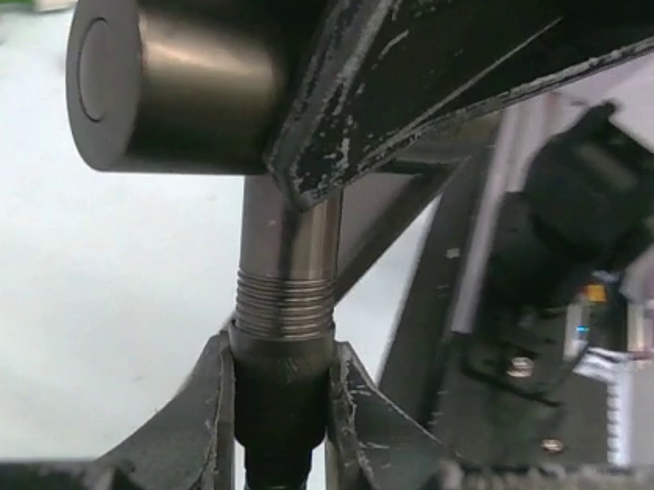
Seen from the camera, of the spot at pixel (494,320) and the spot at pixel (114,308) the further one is the spot at pixel (494,320).
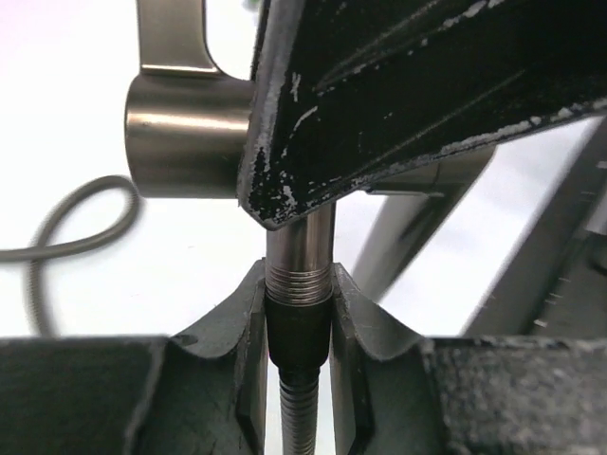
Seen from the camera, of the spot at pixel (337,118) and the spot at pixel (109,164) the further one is the spot at pixel (109,164).
